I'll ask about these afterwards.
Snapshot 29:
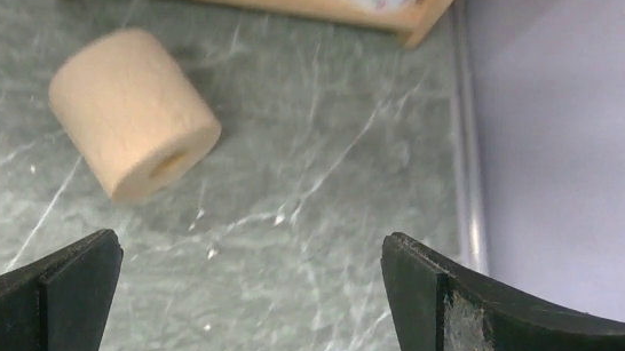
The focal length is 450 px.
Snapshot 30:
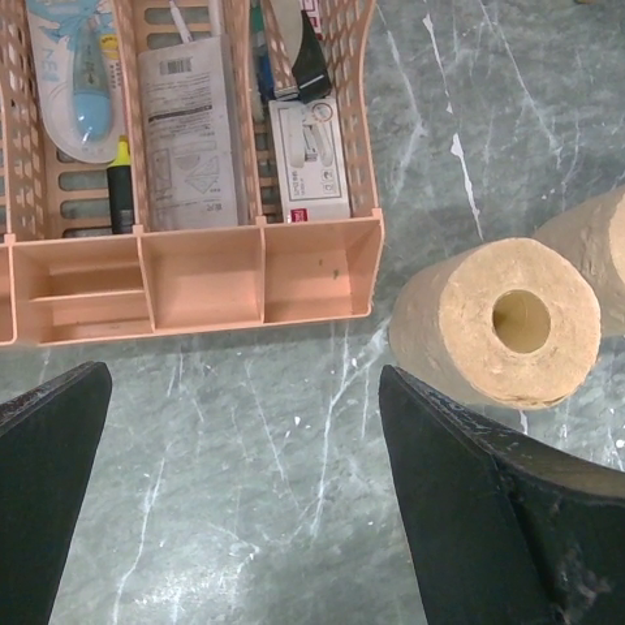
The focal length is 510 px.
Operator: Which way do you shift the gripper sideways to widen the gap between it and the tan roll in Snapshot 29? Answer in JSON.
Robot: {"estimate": "right"}
